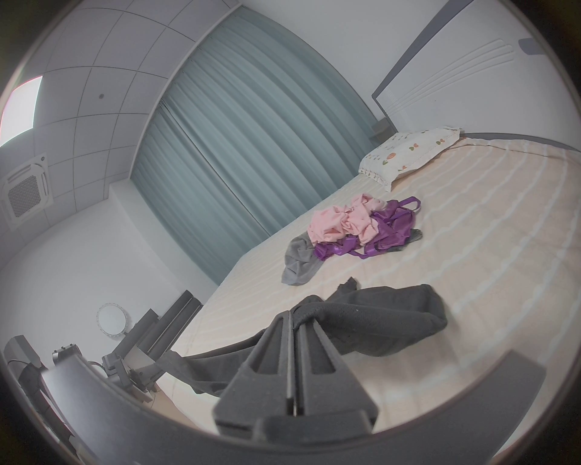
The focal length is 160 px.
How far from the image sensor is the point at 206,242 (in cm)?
225.6

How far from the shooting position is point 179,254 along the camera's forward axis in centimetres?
240.2

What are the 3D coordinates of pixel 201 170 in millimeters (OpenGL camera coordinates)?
(-1129, 786, -1747)

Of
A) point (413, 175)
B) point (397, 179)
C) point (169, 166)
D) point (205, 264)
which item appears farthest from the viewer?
point (205, 264)

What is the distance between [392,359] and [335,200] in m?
0.993

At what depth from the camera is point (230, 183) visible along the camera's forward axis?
5.732 ft

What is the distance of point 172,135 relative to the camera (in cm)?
159.7

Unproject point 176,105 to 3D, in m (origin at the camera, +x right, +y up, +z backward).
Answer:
(-1.488, 1.656, -1.400)

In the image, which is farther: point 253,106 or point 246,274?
point 253,106

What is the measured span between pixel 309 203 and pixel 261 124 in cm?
97.0

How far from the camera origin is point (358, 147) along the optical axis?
1334mm

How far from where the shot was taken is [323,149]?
1.407m

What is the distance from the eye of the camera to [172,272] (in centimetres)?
217.0

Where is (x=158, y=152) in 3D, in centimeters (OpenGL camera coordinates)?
(-197.4, 119.4, -174.8)

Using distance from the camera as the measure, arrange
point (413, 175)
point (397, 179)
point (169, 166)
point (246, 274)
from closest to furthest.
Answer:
point (413, 175)
point (397, 179)
point (246, 274)
point (169, 166)

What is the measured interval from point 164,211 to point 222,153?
1571 millimetres

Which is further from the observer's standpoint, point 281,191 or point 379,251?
point 281,191

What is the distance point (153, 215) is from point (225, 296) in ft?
8.376

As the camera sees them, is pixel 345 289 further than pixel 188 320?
No

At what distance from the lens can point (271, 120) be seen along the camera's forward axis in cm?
136.5

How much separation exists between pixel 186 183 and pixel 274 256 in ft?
5.943

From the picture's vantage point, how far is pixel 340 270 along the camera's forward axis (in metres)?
0.426

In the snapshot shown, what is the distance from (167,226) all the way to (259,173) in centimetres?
204.6
